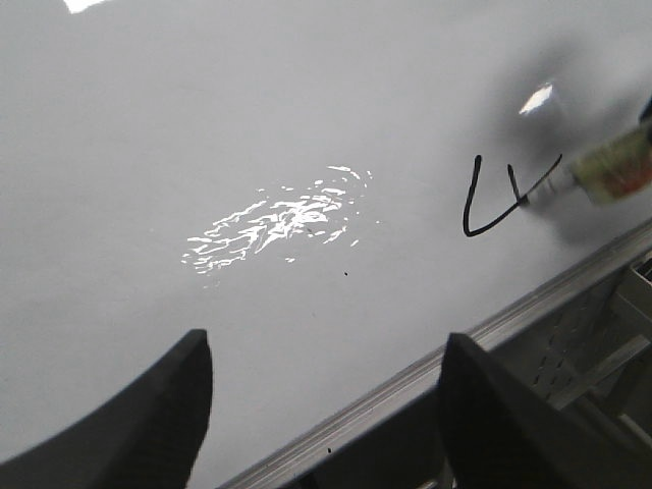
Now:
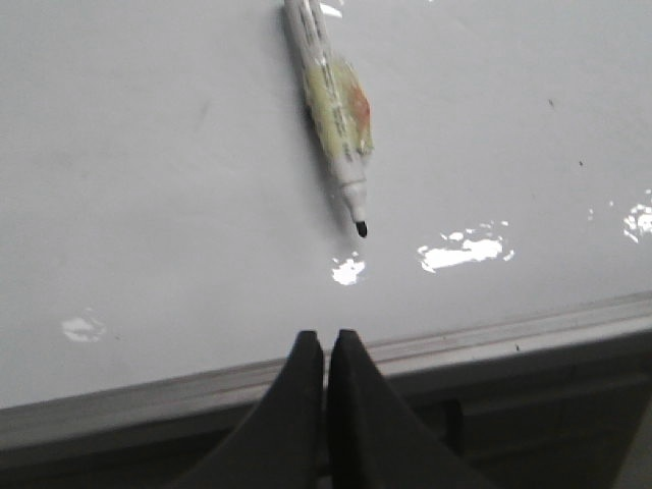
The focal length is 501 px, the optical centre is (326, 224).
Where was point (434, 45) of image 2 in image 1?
[191, 207]
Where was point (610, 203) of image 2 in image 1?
[377, 299]
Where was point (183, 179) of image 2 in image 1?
out of view
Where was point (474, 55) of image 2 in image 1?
[231, 207]
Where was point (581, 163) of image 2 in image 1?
[346, 273]
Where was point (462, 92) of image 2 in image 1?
[229, 243]
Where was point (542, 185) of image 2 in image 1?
[319, 302]
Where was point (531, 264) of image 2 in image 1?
[326, 371]
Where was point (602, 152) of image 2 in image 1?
[360, 259]
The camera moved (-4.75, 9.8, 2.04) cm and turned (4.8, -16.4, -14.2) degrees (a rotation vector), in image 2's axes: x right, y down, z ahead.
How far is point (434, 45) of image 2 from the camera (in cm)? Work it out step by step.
In image 1: (191, 207)
Lens distortion: small
With the camera's turn undone = (191, 207) rotated by (-4.8, 16.4, 14.2) degrees = (339, 235)
Parallax in y = 235 - 45 = 190 px
Pixels from centre = 235 - 224 = 11 px
Depth = (focal length * move down - pixels from centre * move ahead) / parallax = (501 * 9.8 - 11 * 2.04) / 190 = (4909.8 - 22.44) / 190 = 4887.36 / 190 = 25.7 cm
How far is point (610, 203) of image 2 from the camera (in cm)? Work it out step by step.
In image 1: (377, 299)
Lens distortion: small
With the camera's turn undone = (377, 299) rotated by (-4.8, 16.4, 14.2) degrees = (503, 379)
Parallax in y = 379 - 203 = 176 px
Pixels from centre = 379 - 224 = 155 px
Depth = (focal length * move down - pixels from centre * move ahead) / parallax = (501 * 9.8 - 155 * 2.04) / 176 = (4909.8 - 316.2) / 176 = 4593.6 / 176 = 26.1 cm
